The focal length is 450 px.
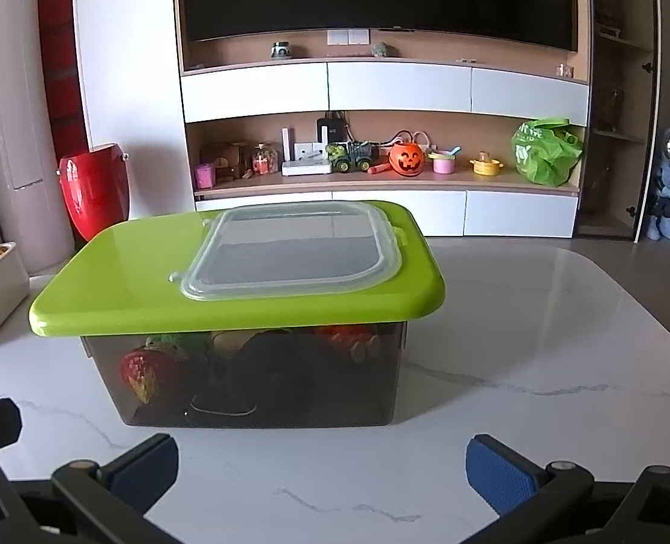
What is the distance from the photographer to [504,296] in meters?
0.618

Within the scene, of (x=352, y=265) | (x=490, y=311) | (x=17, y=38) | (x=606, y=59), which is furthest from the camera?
(x=606, y=59)

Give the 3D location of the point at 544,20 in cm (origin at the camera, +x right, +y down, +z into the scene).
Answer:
(89.3, -113.0, 155.9)

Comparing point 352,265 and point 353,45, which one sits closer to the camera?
point 352,265

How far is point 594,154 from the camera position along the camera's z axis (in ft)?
6.153

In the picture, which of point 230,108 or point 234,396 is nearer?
point 234,396

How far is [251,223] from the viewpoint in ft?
1.501

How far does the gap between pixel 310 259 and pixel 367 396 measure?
0.422 feet

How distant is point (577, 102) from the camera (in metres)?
1.631

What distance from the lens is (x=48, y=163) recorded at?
5.302 ft

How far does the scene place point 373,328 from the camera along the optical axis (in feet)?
1.122

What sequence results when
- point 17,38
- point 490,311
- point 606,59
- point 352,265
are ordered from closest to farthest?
point 352,265 → point 490,311 → point 17,38 → point 606,59

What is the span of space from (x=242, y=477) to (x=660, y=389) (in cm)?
47.3

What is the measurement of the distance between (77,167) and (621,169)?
7.832 ft

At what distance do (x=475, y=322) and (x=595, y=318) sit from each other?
191 millimetres

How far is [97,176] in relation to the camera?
1.391 m

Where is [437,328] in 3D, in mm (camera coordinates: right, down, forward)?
(129, 68, 546)

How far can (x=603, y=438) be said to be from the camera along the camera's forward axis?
360 mm

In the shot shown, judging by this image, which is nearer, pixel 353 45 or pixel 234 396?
pixel 234 396

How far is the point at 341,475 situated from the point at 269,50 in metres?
1.759

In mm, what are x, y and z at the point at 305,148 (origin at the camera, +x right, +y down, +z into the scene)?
(-129, -568, 1982)

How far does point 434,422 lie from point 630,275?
166.5 cm

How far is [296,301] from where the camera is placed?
1.065 feet
